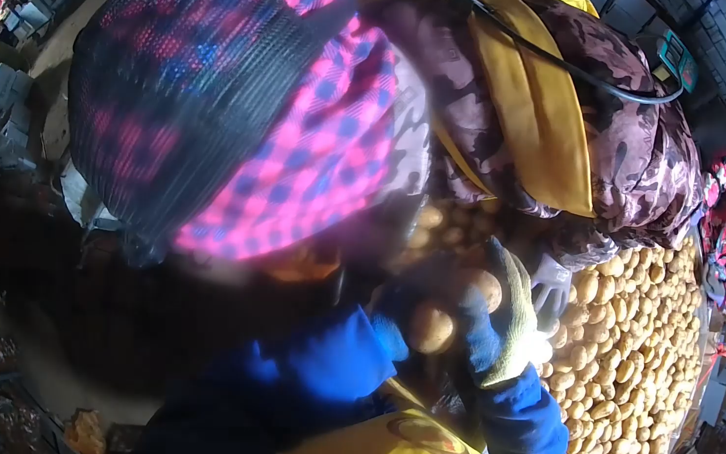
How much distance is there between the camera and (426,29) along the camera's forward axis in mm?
158

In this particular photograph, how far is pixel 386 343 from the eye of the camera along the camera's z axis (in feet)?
0.957

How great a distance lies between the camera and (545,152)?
0.157 m

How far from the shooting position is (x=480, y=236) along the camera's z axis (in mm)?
621

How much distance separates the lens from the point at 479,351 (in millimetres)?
250

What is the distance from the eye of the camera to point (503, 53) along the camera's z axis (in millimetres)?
144

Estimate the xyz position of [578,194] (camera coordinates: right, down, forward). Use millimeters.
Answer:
(140, -22, 158)

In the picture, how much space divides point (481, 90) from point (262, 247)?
7.01 inches

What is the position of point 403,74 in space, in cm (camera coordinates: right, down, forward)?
(2.7, -9.6, 17.3)

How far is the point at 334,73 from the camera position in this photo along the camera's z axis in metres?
0.136

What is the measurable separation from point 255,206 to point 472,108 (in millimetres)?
140

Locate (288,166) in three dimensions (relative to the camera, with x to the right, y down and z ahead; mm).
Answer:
(-34, -28, 135)

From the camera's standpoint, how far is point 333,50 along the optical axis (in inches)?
5.21

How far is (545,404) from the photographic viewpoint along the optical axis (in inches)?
9.50
